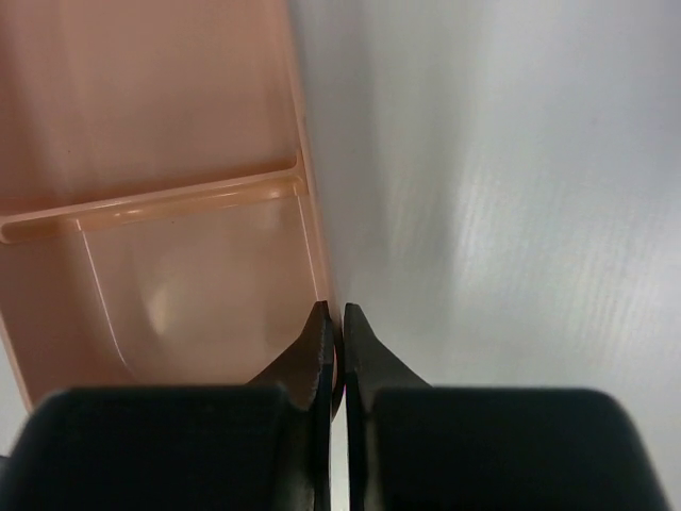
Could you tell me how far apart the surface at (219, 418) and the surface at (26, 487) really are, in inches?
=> About 0.6 inches
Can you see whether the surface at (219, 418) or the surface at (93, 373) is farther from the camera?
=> The surface at (93, 373)
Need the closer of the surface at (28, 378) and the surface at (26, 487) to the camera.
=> The surface at (26, 487)
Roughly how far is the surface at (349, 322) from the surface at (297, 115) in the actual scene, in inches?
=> About 2.9 inches
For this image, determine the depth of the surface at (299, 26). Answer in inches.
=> About 5.9 inches
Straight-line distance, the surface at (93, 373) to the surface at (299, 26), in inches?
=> About 6.1 inches
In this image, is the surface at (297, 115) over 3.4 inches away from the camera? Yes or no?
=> Yes
